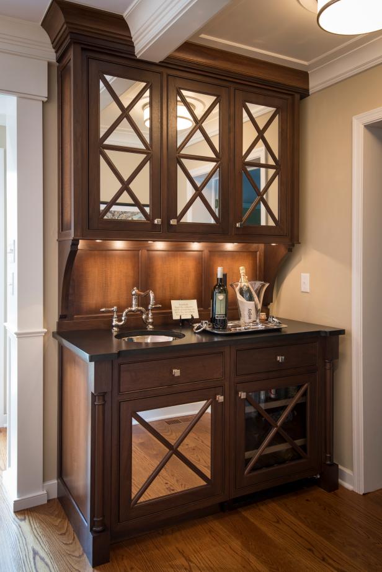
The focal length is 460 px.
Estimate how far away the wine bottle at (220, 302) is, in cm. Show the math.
Endpoints: (220, 266), (218, 329)
Real span ≈ 35.3 cm
Span in the image = √((220 - 218)² + (329 - 266)²) = 63 px
Depth = focal length · real span / span in the image = 460 · 35.3 / 63 = 257.7 cm
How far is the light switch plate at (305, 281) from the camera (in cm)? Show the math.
Endpoints: (305, 273), (305, 292)
Real span ≈ 12.9 cm
Span in the image = 292 - 273 = 19 px
Depth = focal length · real span / span in the image = 460 · 12.9 / 19 = 312.3 cm
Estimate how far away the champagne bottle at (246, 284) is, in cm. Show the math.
Endpoints: (240, 267), (252, 301)
Real span ≈ 21.8 cm
Span in the image = √((252 - 240)² + (301 - 267)²) = 36 px
Depth = focal length · real span / span in the image = 460 · 21.8 / 36 = 278.6 cm
